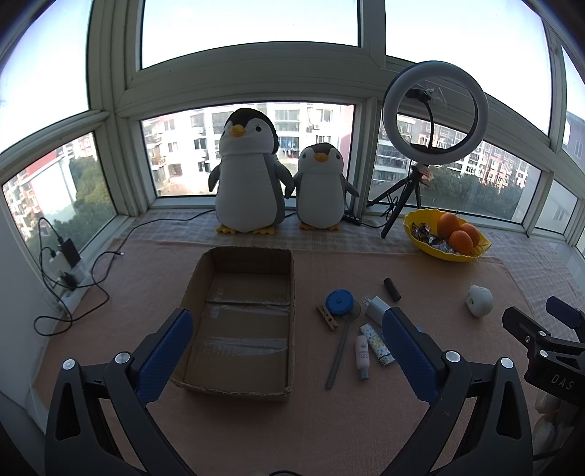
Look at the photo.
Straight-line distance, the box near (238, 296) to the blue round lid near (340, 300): eighteen centimetres.
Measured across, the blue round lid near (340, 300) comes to five centimetres.
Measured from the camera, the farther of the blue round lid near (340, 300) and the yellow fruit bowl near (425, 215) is the yellow fruit bowl.
